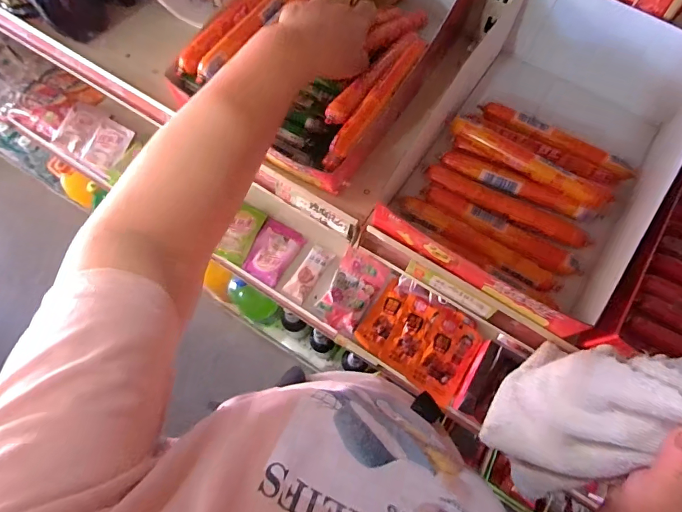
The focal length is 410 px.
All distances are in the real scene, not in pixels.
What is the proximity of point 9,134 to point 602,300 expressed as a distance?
1.385 m

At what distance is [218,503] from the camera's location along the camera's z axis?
20.9 centimetres

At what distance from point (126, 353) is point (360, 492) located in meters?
0.162

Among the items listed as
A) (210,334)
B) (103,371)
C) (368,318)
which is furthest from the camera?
(210,334)

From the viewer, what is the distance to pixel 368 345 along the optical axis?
743 mm

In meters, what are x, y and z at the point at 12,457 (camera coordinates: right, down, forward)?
(-0.134, 0.082, 0.175)

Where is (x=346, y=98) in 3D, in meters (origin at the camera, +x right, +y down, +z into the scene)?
(0.005, -0.145, 0.376)

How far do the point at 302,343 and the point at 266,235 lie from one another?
479 millimetres

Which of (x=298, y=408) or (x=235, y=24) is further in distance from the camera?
(x=235, y=24)

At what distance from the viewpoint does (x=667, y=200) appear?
316 mm

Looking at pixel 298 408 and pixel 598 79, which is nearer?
pixel 298 408

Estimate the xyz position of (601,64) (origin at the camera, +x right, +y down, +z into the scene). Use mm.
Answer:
(266, -196, 406)

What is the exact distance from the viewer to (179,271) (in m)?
0.283

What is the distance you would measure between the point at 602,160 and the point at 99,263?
0.432 metres

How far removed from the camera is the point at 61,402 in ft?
0.641

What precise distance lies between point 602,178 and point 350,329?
1.588ft

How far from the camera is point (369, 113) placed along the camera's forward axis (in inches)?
14.48

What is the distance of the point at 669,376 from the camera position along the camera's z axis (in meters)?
0.234

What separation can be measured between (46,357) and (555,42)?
50.2cm

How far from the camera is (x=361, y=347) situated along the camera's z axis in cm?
74.5

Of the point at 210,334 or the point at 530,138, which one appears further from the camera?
the point at 210,334

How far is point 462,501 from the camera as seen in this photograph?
28.1 centimetres

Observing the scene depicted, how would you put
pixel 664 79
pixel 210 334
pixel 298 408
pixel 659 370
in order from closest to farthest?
pixel 659 370, pixel 298 408, pixel 664 79, pixel 210 334
